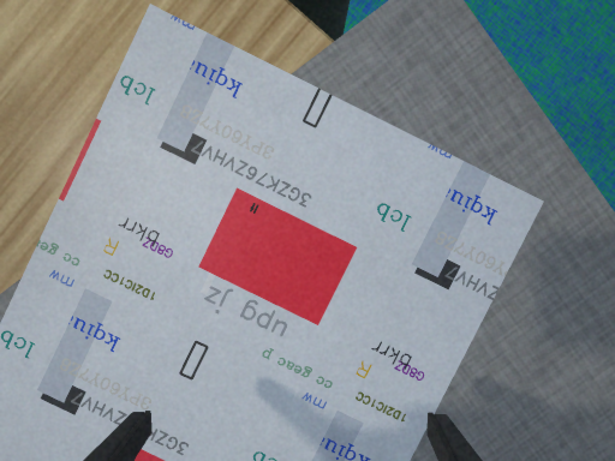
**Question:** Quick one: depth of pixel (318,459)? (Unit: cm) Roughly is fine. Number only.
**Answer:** 19

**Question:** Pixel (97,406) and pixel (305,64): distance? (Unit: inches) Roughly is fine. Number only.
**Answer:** 8

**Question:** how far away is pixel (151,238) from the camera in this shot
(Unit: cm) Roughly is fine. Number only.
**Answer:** 19

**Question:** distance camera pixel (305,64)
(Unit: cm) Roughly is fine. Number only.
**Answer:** 18

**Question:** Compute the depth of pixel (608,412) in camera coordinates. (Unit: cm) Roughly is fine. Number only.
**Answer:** 19

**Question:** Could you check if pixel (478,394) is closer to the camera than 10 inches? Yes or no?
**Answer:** yes

